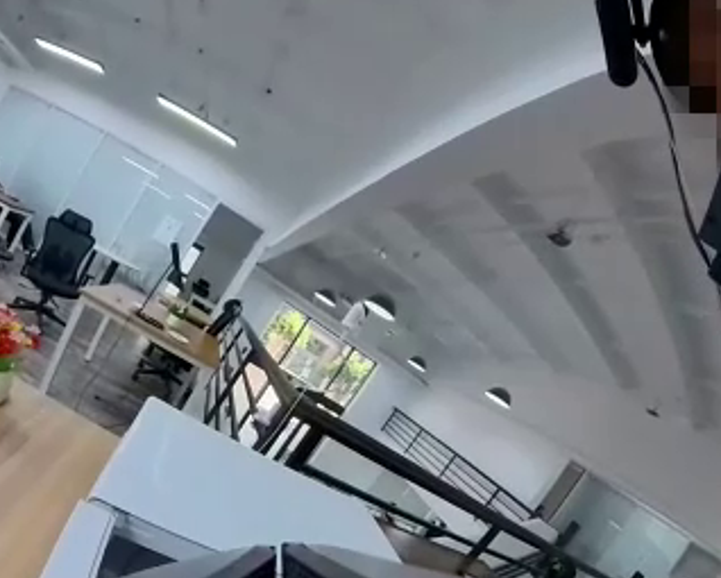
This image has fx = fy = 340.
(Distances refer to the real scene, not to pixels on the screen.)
The distance from point (x=153, y=257) to point (x=259, y=173) is 6.9ft.
The camera is separated from point (x=182, y=488) by 0.9ft.
Of point (x=558, y=284) and point (x=518, y=465), the one farther from the camera is point (x=518, y=465).
Along the camera's viewing axis, point (x=153, y=257) is 14.4ft out.
The depth of point (x=454, y=440) exceeds that of point (x=524, y=316) by 3.8ft.
